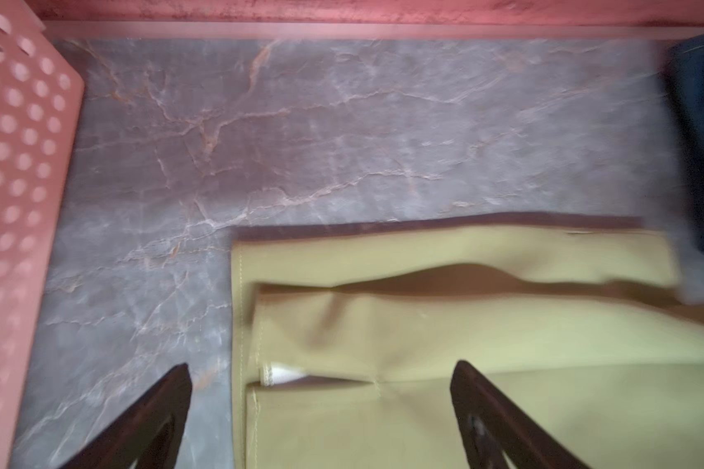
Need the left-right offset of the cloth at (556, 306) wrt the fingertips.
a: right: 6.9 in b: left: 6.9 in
a
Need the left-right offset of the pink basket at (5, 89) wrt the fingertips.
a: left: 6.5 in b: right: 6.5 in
a
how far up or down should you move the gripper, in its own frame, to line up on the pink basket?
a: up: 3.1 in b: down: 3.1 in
a
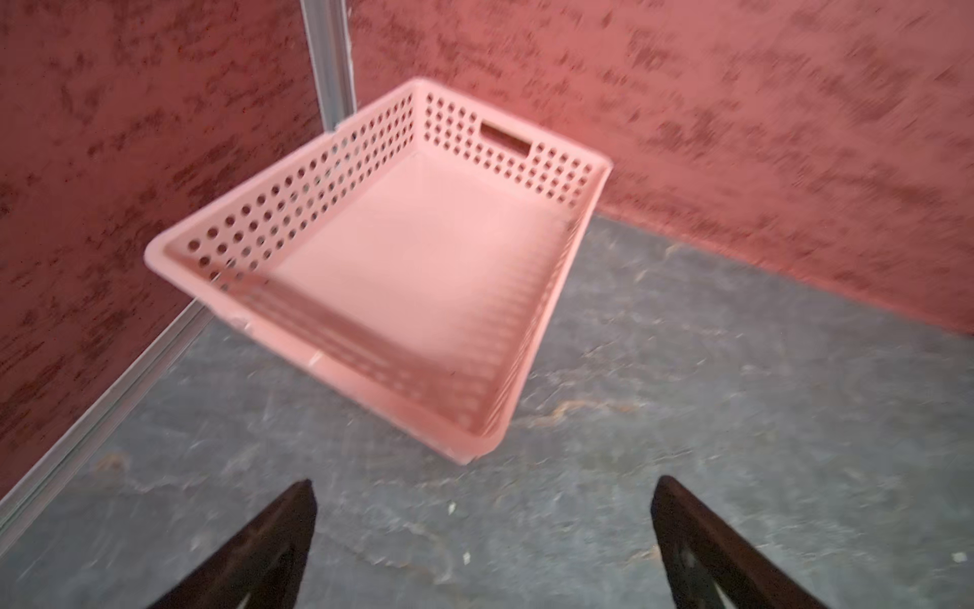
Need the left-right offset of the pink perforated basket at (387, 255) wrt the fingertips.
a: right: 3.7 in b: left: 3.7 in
b
